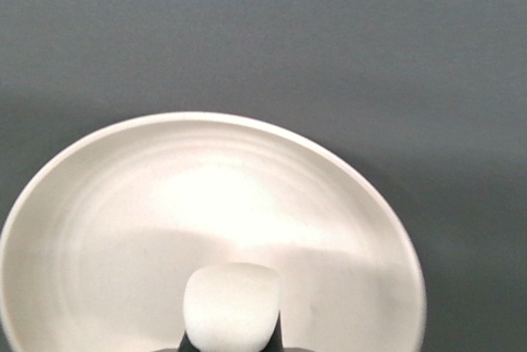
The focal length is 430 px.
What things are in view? A round off-white dish, a plain grey surface, and a rounded white piece with dark parts beside it at the bottom edge.
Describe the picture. A close view looks down on a pale round dish on a grey surface, with a smooth white rounded piece in front of it at the bottom of the frame.
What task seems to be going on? Possibly reaching toward a dish
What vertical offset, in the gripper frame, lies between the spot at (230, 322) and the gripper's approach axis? In the end effector frame, the vertical misalignment between the approach axis and the spot at (230, 322) is 0.026 m up.
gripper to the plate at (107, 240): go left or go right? Relative to my fingers, the plate at (107, 240) is on my left.
